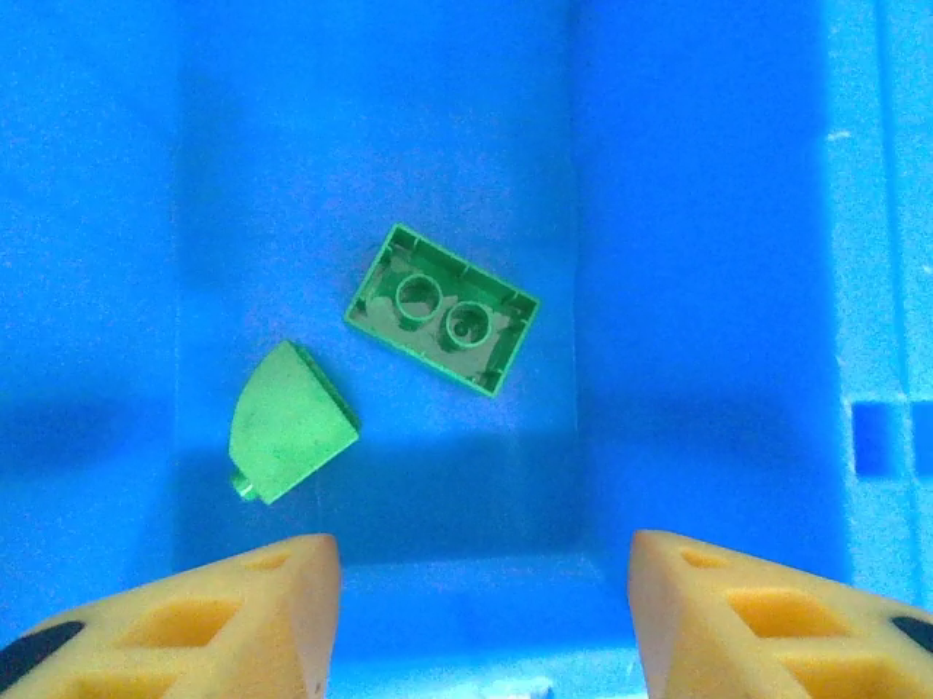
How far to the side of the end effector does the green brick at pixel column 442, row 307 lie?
left 1.2 centimeters
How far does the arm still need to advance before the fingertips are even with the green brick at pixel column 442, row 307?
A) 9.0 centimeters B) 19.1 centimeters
A
